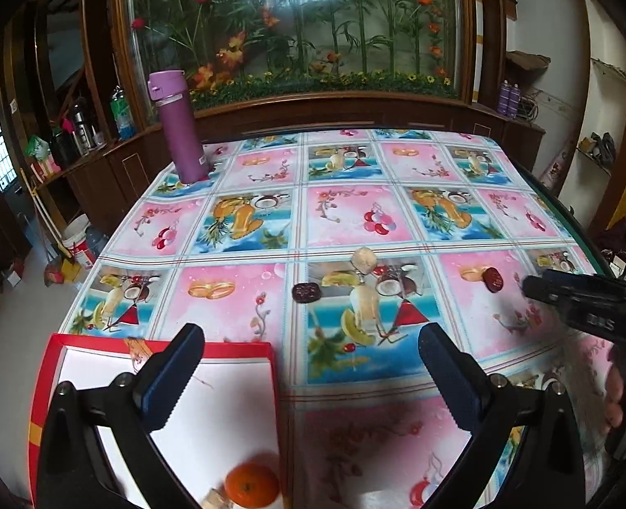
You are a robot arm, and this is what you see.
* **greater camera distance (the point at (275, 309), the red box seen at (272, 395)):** the point at (275, 309)
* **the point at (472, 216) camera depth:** 0.309 meters
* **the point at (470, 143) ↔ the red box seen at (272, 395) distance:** 0.598 meters
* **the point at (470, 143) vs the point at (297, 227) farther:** the point at (470, 143)
